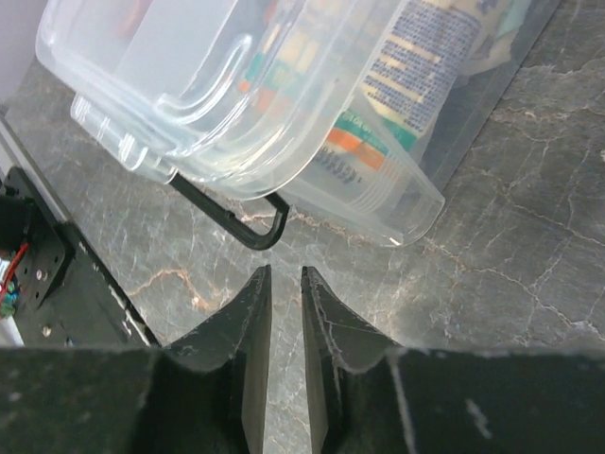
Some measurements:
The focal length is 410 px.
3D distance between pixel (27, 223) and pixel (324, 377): 43.4 cm
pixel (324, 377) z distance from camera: 6.8 cm
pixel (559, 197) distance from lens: 17.4 cm
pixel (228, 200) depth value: 27.6 cm
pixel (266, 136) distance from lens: 9.7 cm
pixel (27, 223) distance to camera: 39.9 cm
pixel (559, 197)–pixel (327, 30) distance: 13.4 cm
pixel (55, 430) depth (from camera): 2.9 cm
